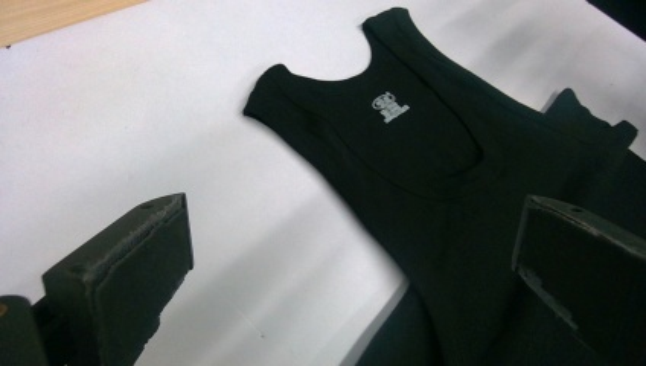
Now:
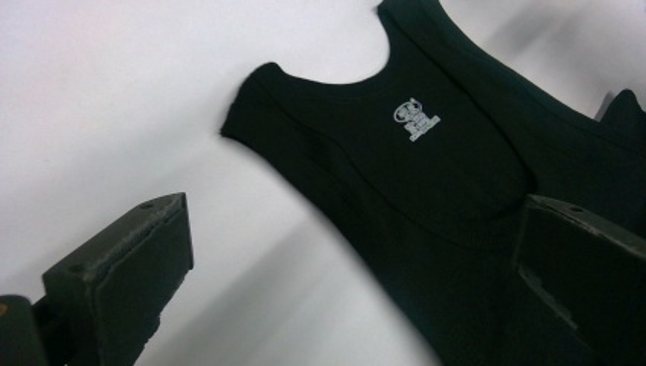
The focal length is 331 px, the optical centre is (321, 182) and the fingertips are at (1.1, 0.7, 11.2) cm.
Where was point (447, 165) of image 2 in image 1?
[413, 140]
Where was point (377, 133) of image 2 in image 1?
[359, 116]
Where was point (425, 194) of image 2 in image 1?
[395, 160]
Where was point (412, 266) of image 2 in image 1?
[383, 209]
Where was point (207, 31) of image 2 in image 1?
[233, 41]
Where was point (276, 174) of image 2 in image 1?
[283, 142]
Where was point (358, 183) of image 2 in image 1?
[344, 151]
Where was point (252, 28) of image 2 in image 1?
[265, 39]
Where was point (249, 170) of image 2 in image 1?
[264, 139]
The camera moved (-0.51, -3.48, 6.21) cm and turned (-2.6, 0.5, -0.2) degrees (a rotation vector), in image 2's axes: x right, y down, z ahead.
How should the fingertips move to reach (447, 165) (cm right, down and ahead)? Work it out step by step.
Same point in image 1: (413, 140)
Lens distortion: small
Without the rotation = (413, 140) rotated by (2.6, -0.5, 0.2) degrees = (411, 125)
Parallax in y = 125 - 165 = -40 px
Pixels from centre = 125 - 182 = -57 px
Depth = (focal length * move down - pixels from centre * move ahead) / parallax = (331 * (-3.48) - (-57) * 6.21) / (-40) = (-1151.88 - (-353.97)) / (-40) = -797.91 / (-40) = 19.9 cm
Right of the camera = (x - centre x) * depth / focal length = (447 - 321) * 19.9 / 331 = 7.6 cm
Down from the camera = (y - centre y) * depth / focal length = (165 - 182) * 19.9 / 331 = -1.0 cm
From the fingertips = (right, down, depth) - fingertips = (7.6, -1.0, 19.9) - (1.1, 0.7, 11.2) = (6.5, -1.7, 8.7) cm
If I closed now, would that point be between the fingertips? no
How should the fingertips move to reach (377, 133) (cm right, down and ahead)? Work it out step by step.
Same point in image 1: (359, 116)
Lens distortion: small
Without the rotation = (359, 116) rotated by (2.6, -0.5, 0.2) degrees = (357, 100)
Parallax in y = 100 - 133 = -33 px
Pixels from centre = 100 - 182 = -82 px
Depth = (focal length * move down - pixels from centre * move ahead) / parallax = (331 * (-3.48) - (-82) * 6.21) / (-33) = (-1151.88 - (-509.22)) / (-33) = -642.66 / (-33) = 19.5 cm
Right of the camera = (x - centre x) * depth / focal length = (377 - 321) * 19.5 / 331 = 3.3 cm
Down from the camera = (y - centre y) * depth / focal length = (133 - 182) * 19.5 / 331 = -2.9 cm
From the fingertips = (right, down, depth) - fingertips = (3.3, -2.9, 19.5) - (1.1, 0.7, 11.2) = (2.2, -3.6, 8.3) cm
If I closed now, would that point be between the fingertips? no
